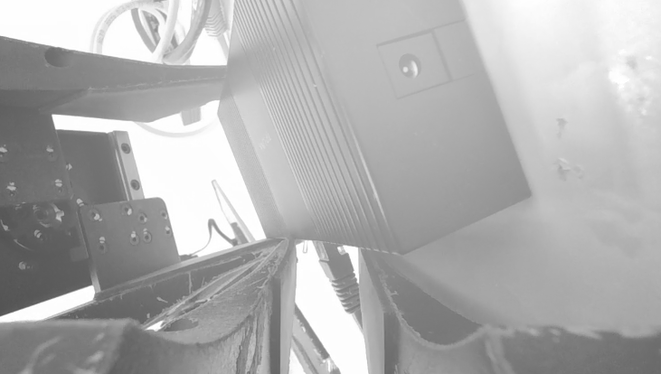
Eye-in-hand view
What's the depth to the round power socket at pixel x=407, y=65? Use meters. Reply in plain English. From the viewpoint of this photo, the round power socket at pixel x=407, y=65 is 0.06 meters away.
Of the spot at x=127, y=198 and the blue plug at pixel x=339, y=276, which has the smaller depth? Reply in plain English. Of the blue plug at pixel x=339, y=276 and the spot at x=127, y=198, the one nearer the lens is the blue plug at pixel x=339, y=276.
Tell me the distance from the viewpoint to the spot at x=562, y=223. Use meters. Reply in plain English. The camera sees the spot at x=562, y=223 at a depth of 0.06 meters.
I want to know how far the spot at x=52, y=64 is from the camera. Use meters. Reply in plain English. The range from the camera to the spot at x=52, y=64 is 0.15 meters.
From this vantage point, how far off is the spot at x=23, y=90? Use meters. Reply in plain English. From the viewpoint of this photo, the spot at x=23, y=90 is 0.14 meters away.
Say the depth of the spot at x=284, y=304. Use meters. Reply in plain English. The spot at x=284, y=304 sits 0.11 meters from the camera.
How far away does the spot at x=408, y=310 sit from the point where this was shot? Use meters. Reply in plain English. The estimated depth of the spot at x=408, y=310 from the camera is 0.08 meters.
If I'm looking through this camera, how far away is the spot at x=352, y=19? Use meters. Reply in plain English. Seen from the camera, the spot at x=352, y=19 lies at a depth of 0.06 meters.
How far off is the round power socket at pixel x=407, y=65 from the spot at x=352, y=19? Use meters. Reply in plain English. The segment joining the spot at x=352, y=19 and the round power socket at pixel x=407, y=65 has a length of 0.01 meters.
